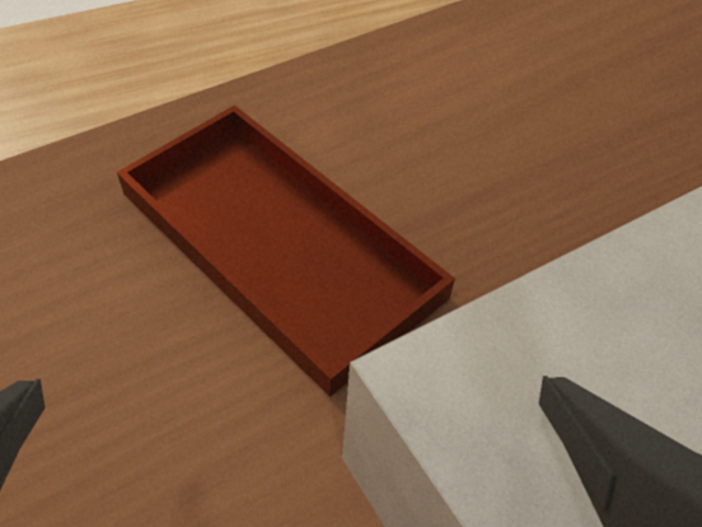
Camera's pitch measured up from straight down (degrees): 38 degrees
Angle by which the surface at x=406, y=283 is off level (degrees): 0 degrees
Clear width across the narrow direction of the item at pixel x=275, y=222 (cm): 5.2 cm
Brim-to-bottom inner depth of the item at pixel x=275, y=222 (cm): 0.9 cm
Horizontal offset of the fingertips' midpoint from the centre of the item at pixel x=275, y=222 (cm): 10.1 cm
